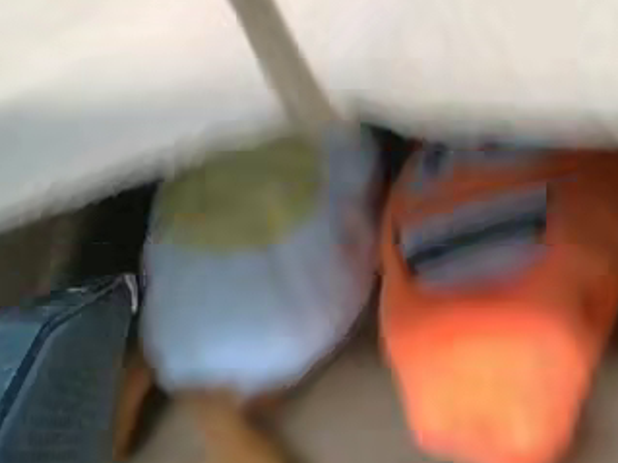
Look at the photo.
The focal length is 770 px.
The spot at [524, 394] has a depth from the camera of 13.7 cm.
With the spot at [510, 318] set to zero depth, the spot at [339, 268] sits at 3.1 cm.
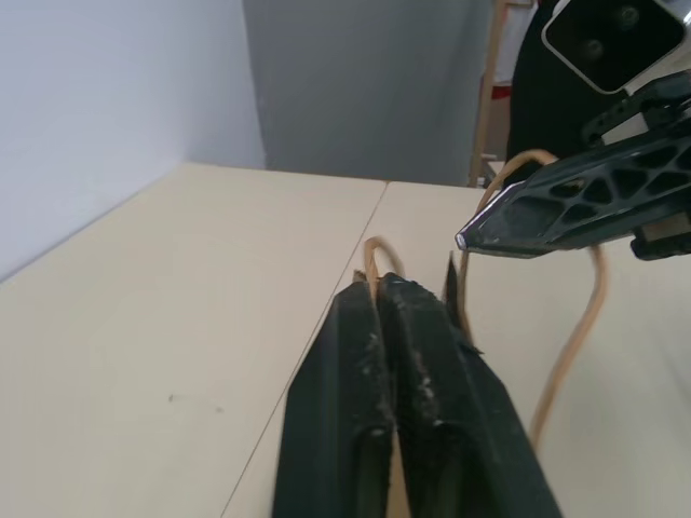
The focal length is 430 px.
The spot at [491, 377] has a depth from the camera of 6.5 cm.
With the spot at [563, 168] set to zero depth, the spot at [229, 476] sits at 16.8 cm.
